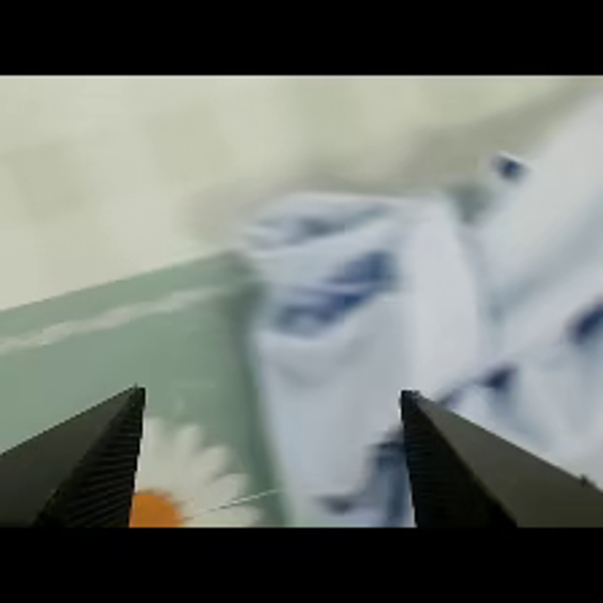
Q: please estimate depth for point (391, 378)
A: 36.8 cm
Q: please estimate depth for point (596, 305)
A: 38.2 cm
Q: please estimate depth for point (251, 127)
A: 35.2 cm
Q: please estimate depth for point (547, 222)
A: 37.7 cm
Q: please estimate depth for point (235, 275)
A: 35.6 cm
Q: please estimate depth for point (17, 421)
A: 34.4 cm
